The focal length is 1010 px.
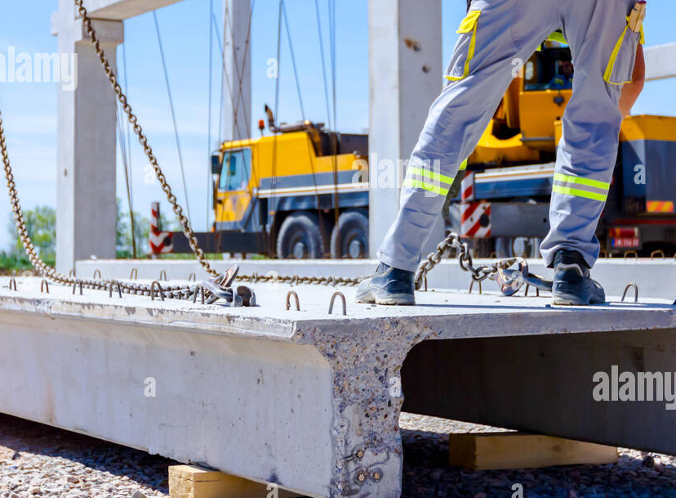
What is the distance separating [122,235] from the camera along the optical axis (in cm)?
2351

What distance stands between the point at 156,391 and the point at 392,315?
0.96 metres

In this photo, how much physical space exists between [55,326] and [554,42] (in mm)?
8993

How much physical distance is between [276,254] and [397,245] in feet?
43.2

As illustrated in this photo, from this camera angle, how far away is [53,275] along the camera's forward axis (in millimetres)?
5045

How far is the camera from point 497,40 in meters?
3.06

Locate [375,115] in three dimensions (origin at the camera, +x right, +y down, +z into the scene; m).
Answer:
(0.31, -1.11, 8.41)

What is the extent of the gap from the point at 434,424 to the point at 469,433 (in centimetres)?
120

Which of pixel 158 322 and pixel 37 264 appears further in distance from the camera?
pixel 37 264

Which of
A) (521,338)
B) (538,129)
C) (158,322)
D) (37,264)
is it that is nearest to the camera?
(158,322)

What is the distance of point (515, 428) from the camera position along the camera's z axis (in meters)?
3.83

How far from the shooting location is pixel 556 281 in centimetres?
316

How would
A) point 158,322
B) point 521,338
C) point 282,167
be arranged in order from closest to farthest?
point 158,322 → point 521,338 → point 282,167

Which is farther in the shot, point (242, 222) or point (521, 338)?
point (242, 222)

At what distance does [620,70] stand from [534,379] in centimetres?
119

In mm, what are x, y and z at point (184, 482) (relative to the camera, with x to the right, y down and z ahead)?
(-446, 682, 3012)

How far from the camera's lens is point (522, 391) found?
3.77 m

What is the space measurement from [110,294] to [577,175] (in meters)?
1.68

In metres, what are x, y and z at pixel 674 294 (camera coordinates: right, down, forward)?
(2.22, 0.30, 6.57)

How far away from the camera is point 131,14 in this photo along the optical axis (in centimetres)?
1207

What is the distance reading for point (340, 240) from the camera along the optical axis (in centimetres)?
1506

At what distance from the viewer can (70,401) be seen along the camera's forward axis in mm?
3724

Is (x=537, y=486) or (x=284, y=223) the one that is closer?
(x=537, y=486)
